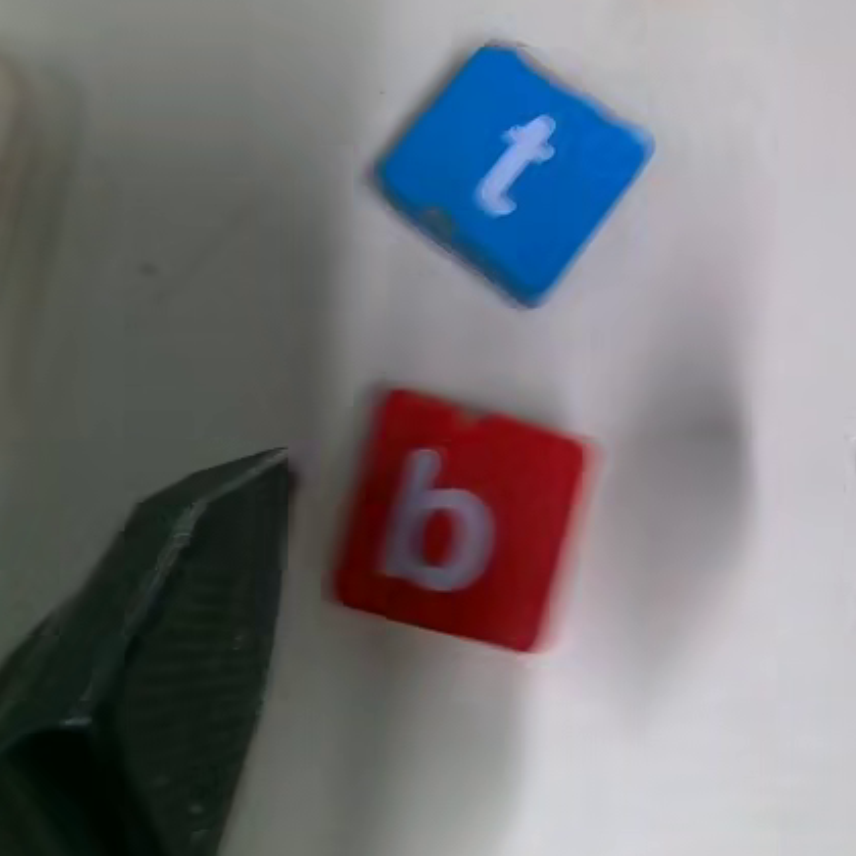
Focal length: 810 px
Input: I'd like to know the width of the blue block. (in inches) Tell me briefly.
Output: Around 1.3 inches, I'd say.
